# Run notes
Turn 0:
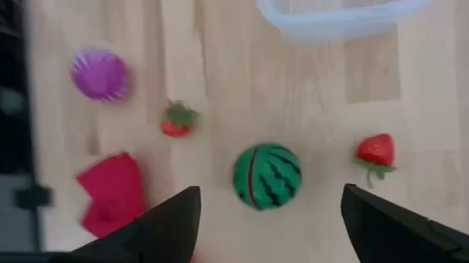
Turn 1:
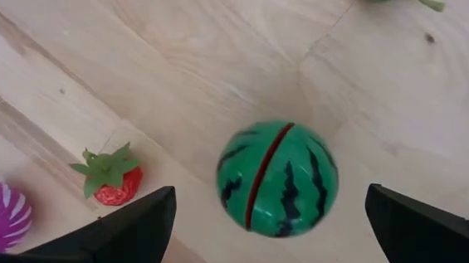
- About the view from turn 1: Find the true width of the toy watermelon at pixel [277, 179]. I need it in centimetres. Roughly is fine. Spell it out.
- Six centimetres.
